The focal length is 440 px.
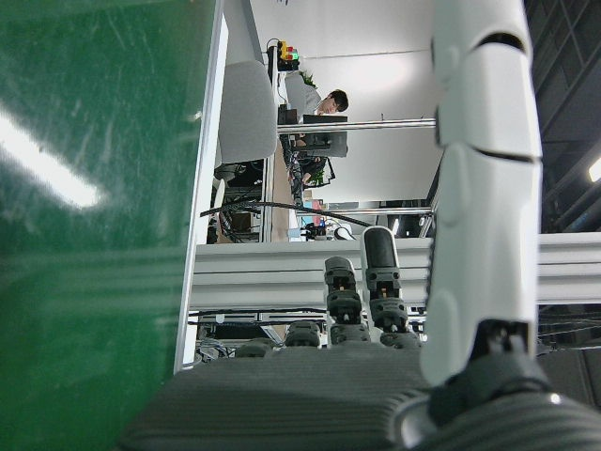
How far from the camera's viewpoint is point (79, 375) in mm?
169

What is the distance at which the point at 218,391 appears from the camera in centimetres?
8.1

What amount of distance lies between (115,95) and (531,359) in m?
0.206

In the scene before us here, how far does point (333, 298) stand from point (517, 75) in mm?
157

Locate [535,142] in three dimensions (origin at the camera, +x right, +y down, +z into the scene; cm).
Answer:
(3.7, -1.4, 7.0)

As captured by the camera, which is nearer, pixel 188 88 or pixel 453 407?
pixel 453 407

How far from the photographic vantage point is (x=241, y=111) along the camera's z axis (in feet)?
5.729

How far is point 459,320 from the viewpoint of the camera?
6.6 centimetres

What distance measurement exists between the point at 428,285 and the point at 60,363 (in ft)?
0.474

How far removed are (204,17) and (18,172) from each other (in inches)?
10.41

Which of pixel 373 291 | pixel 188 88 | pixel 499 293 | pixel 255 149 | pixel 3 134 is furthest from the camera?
pixel 255 149

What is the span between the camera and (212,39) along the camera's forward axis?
37.8cm

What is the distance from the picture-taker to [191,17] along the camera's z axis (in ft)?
1.057

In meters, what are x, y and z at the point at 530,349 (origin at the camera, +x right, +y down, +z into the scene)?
(0.033, 0.017, 0.063)

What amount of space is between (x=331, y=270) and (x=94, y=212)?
11.7cm

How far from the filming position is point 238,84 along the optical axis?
5.452 ft

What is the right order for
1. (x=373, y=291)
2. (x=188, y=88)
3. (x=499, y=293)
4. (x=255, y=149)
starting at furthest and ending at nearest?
(x=255, y=149), (x=188, y=88), (x=373, y=291), (x=499, y=293)

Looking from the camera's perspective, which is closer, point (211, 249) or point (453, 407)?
point (453, 407)

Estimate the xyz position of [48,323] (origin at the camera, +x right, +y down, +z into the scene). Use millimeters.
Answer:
(-89, 33, 152)

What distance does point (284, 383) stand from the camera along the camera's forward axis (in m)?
0.082

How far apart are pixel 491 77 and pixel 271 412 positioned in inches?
2.65

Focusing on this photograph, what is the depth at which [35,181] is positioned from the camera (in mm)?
149

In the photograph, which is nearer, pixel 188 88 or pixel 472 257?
pixel 472 257
